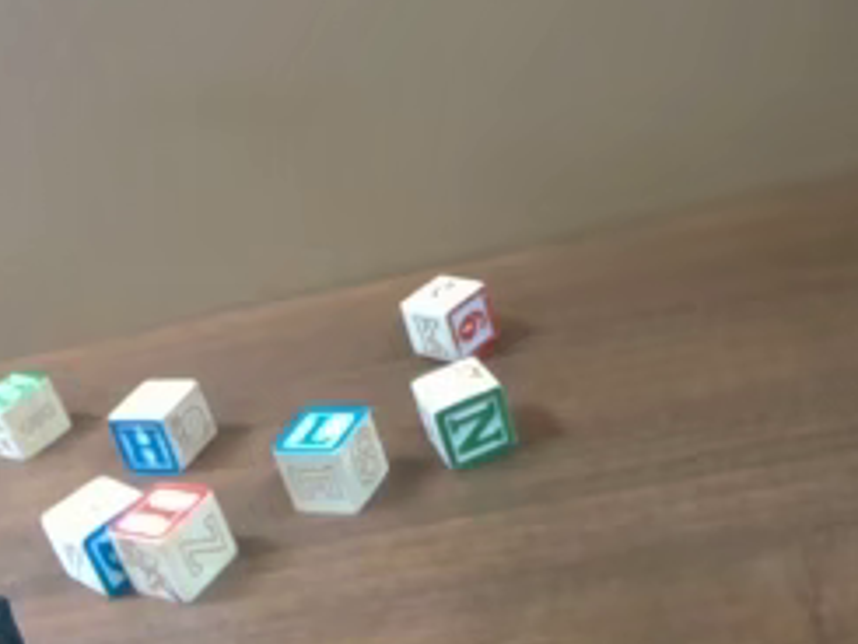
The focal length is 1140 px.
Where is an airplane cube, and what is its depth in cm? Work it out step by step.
Pixel: (330, 463)
Opposite edges: (278, 460), (386, 460)
Apparent size = 386 - 278 = 108 px
True size: about 4.2 cm
Distance = focal length * true size / apparent size = 1140 * 4.2 / 108 = 44.3 cm
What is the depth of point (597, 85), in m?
0.615
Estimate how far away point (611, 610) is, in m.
0.365
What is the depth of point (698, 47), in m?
0.608
